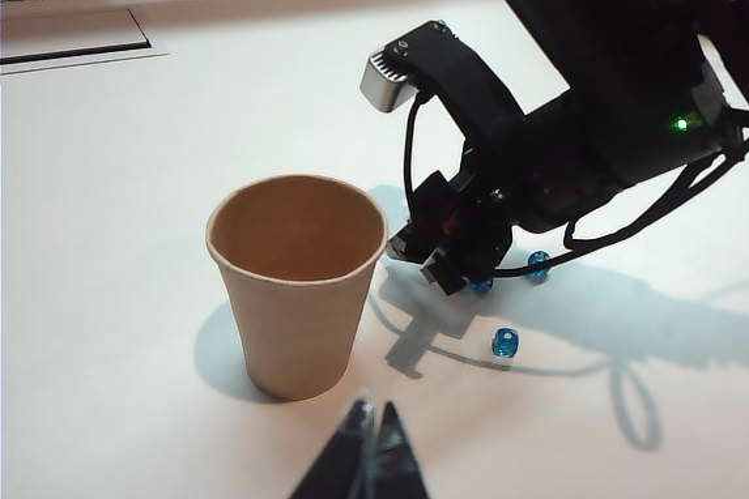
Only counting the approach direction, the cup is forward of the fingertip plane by 0.186 meters.
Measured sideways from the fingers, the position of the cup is 0.061 meters left.
